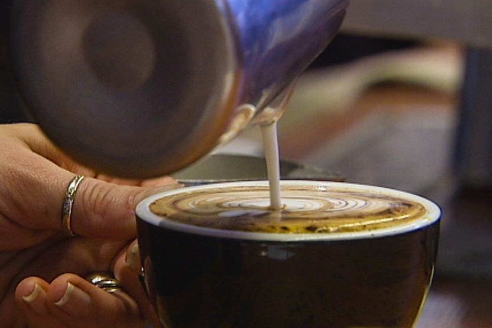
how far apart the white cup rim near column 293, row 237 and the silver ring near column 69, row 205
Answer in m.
~0.109 metres

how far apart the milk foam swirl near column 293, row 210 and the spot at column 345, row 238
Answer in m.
~0.036 metres

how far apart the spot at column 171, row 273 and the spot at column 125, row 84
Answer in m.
~0.070 metres

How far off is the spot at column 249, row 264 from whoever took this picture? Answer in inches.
~17.2 inches

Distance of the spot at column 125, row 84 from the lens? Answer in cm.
~41.2 centimetres

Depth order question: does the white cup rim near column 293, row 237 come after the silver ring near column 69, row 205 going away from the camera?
No

